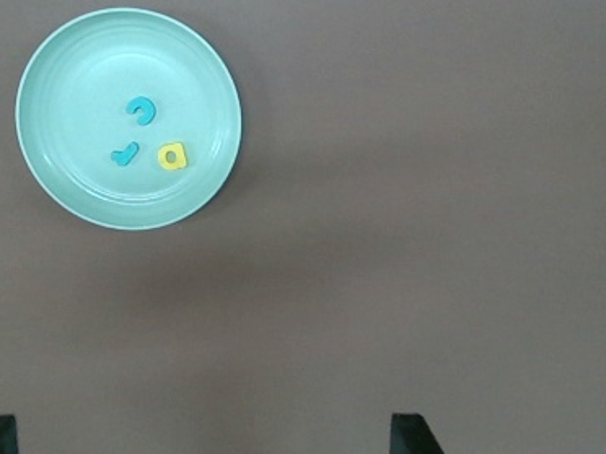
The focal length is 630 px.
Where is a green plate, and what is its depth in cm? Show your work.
Location: (127, 96)
Edge pixels: (17, 118), (240, 118)
Size in pixels = 240 - 17 = 223 px
Actual size ≈ 19.6 cm
Distance from the camera = focal length · actual size / size in pixels = 630 · 19.6 / 223 = 55.4 cm
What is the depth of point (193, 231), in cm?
61.2
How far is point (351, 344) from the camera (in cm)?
64.8
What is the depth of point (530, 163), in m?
0.604
